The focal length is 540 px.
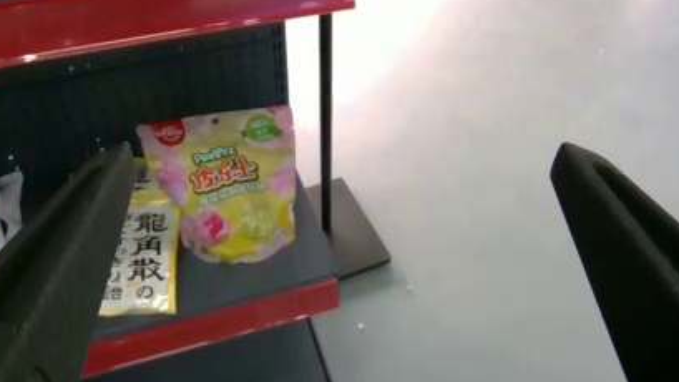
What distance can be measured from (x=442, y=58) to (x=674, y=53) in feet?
2.90

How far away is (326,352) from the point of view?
4.076 feet

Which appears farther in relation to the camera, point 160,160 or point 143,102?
point 143,102

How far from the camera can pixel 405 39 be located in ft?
6.99

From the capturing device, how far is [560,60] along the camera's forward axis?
2.08 m

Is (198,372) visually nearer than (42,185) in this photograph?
No

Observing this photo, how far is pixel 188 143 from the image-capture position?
60.4 centimetres

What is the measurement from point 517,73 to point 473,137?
16.03 inches

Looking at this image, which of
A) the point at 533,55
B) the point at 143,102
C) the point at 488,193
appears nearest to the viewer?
the point at 143,102

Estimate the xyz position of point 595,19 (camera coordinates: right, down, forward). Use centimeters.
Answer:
(102.5, -69.6, 227.4)

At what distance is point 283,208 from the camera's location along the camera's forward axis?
2.256ft

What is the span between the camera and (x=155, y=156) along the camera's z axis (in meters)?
0.61

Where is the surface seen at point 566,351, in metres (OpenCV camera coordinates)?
(0.509, 0.362, 1.285)

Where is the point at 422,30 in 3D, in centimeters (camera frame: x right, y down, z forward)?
(31.9, -63.2, 216.9)

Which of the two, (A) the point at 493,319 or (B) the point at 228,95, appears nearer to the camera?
(B) the point at 228,95

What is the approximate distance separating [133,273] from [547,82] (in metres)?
1.72

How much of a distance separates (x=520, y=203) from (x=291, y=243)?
1014 millimetres

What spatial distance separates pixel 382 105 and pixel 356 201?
19.53 inches

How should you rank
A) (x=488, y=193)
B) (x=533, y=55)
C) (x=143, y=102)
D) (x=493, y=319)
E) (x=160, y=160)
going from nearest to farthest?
(x=160, y=160) < (x=143, y=102) < (x=493, y=319) < (x=488, y=193) < (x=533, y=55)

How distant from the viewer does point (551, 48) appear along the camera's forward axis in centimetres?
212.7

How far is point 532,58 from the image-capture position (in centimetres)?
207.2

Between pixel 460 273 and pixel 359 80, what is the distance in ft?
2.73

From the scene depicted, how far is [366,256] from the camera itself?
1.38 m
